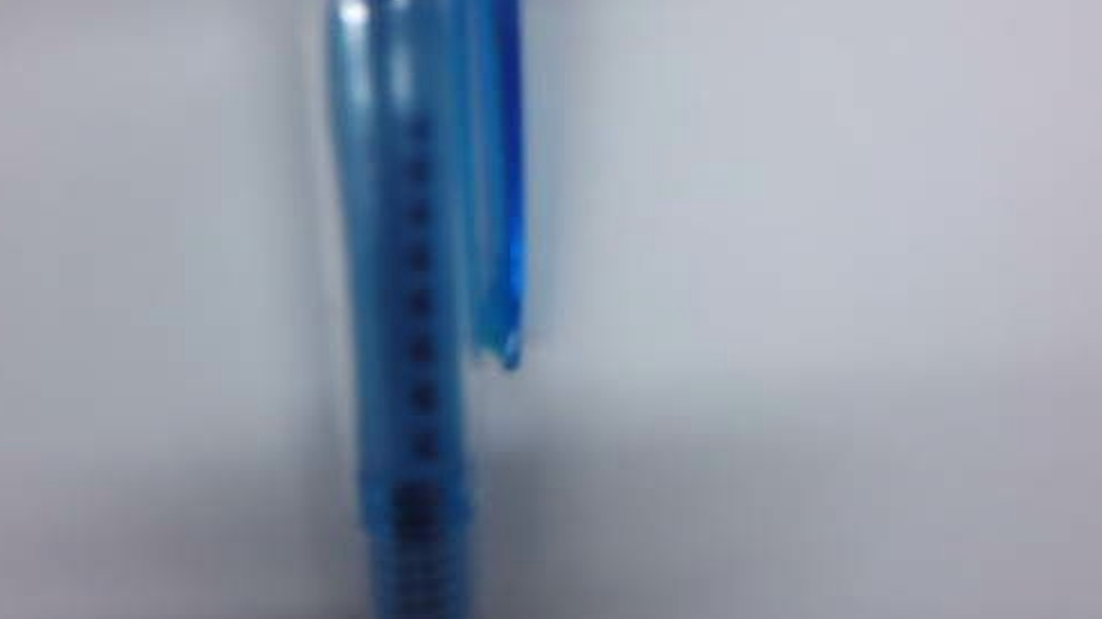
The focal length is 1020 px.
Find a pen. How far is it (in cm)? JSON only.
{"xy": [423, 12], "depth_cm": 7.9}
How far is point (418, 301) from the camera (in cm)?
8.6
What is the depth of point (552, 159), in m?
0.090
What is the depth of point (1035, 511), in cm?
10.1
